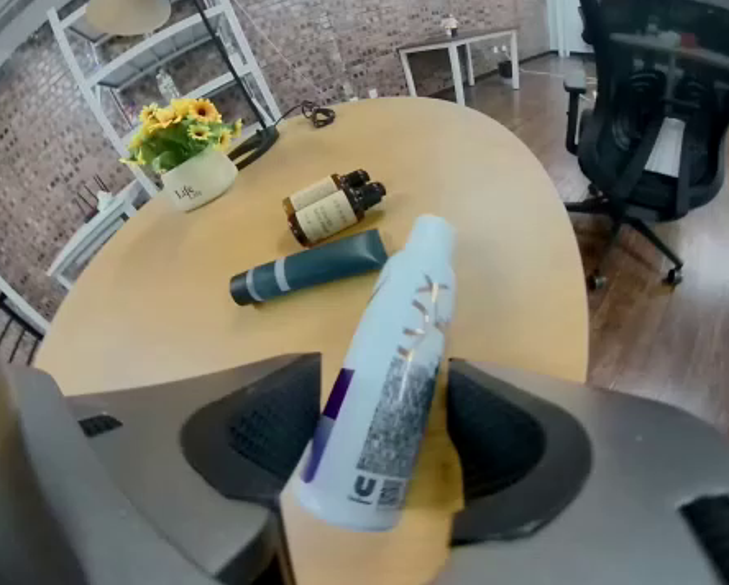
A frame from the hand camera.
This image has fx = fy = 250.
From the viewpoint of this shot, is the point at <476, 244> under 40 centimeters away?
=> yes
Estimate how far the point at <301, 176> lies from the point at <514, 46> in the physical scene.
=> about 327.1 centimeters
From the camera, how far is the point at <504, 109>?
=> about 176.3 centimeters
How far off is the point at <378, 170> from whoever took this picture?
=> about 24.9 centimeters
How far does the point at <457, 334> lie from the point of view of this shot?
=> about 12.7 centimeters
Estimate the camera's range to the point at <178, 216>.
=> about 39.8 centimeters
